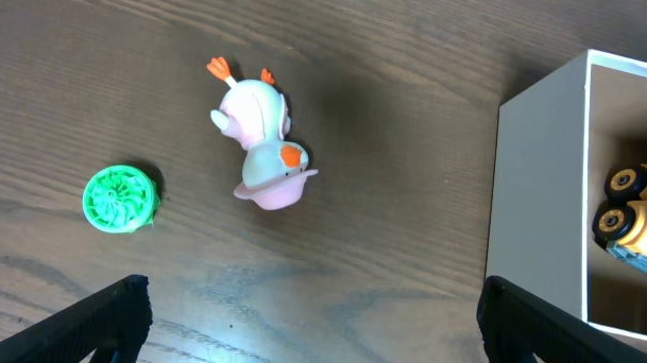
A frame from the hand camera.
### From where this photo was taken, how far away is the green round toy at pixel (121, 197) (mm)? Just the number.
258

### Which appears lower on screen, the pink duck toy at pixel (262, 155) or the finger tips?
the finger tips

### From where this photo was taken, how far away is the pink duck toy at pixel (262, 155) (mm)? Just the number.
254

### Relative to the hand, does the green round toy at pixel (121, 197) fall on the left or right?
left

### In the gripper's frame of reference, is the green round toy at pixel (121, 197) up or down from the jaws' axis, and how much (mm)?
down 59

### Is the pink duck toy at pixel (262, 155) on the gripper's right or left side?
left

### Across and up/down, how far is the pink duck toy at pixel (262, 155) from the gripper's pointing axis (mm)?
left 34; down 28

